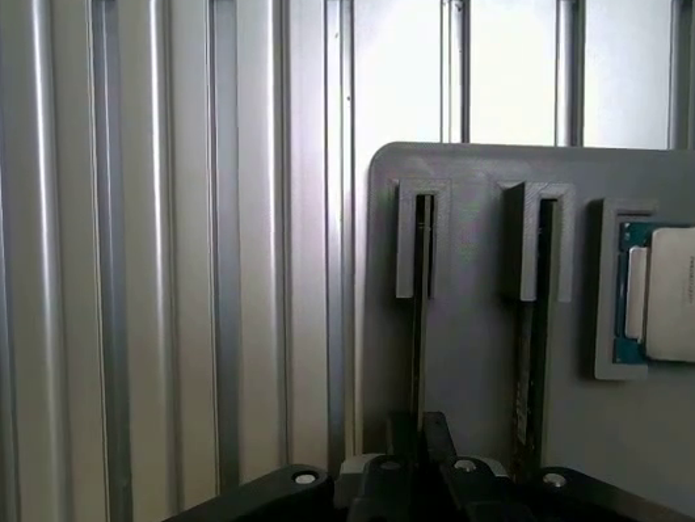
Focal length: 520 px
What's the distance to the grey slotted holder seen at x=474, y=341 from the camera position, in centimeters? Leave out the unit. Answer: 17.1
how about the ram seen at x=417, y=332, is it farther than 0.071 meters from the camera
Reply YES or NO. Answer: YES
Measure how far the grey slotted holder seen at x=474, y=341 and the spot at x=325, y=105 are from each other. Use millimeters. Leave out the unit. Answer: 95
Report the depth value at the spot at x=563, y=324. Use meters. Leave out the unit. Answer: 0.169
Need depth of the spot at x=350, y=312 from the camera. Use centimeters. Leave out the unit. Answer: 18.0
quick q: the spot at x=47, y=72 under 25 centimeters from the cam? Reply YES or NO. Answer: YES
